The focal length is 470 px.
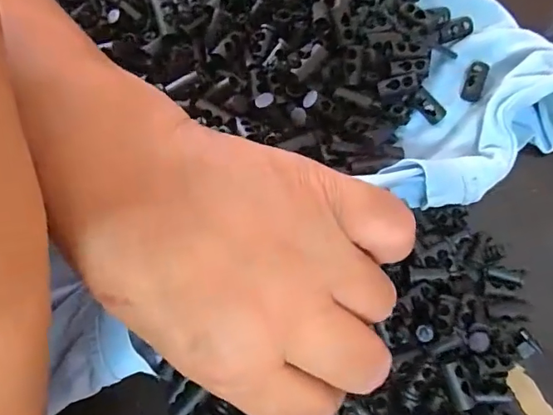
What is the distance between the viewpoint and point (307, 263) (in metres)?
0.134

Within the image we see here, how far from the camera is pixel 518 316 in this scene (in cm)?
20.1

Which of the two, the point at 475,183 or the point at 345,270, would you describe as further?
the point at 475,183

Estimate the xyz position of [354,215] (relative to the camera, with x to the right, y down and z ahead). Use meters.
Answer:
(0.023, 0.002, 0.142)

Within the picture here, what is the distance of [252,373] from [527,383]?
133 millimetres

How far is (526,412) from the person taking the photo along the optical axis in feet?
0.637

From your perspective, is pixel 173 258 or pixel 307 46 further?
pixel 307 46

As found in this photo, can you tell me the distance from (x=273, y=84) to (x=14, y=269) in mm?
148

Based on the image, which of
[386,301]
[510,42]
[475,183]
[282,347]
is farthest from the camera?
[510,42]

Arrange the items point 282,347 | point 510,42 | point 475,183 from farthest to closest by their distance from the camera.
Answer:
point 510,42, point 475,183, point 282,347

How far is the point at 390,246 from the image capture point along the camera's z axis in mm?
145

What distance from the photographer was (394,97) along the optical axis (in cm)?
21.9

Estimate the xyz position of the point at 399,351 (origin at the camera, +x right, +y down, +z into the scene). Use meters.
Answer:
(0.048, 0.057, 0.186)

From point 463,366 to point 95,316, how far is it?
147 mm

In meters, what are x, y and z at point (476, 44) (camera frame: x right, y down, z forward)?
(0.100, -0.082, 0.237)

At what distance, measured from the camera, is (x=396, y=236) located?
0.143 m

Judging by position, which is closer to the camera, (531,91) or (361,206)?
(361,206)

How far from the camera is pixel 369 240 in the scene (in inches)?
5.67

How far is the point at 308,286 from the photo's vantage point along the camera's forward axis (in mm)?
133

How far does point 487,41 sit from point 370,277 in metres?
0.154

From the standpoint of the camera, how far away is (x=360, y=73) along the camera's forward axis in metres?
0.222

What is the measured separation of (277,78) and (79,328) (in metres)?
0.139

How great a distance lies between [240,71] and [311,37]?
37 millimetres
